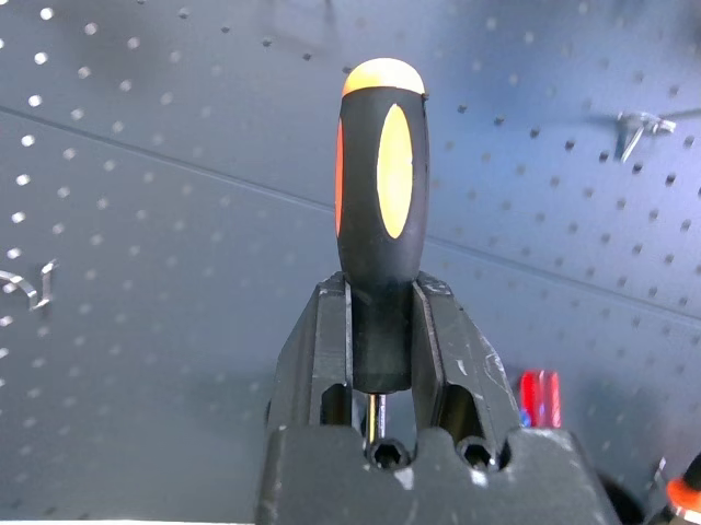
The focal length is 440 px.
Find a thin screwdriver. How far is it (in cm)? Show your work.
Position in the image: (382, 176)
Opposite edges: (340, 251), (422, 251)
Apparent span = 422 - 340 = 82 px
Actual span ≈ 2.2 cm
Distance = focal length * actual span / apparent span = 440 * 2.2 / 82 = 11.8 cm
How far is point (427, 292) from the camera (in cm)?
10.8
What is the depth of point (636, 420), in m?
0.321
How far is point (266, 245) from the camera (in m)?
0.283
